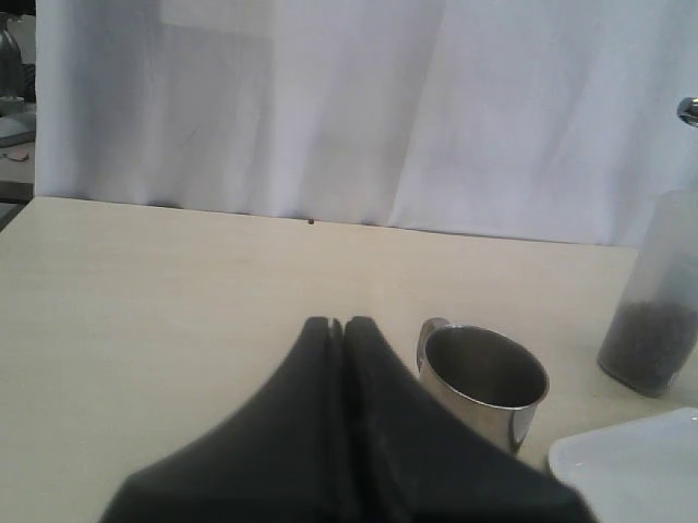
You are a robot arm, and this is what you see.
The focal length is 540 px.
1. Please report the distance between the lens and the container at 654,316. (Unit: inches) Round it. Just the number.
18
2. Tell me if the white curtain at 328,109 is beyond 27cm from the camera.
Yes
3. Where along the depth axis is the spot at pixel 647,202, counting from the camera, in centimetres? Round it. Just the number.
76
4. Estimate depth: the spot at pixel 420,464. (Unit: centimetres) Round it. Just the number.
6
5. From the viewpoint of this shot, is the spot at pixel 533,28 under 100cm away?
Yes
